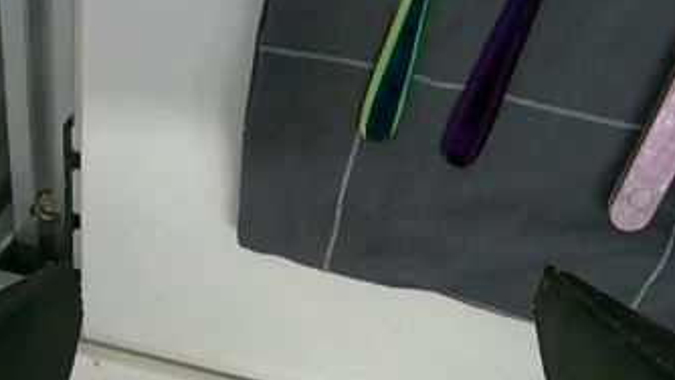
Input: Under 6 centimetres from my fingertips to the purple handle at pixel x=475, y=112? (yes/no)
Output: No.
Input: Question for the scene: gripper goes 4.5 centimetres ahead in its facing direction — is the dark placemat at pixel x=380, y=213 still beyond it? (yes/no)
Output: Yes.
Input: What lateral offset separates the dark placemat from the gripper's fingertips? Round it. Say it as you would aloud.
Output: Right two centimetres.
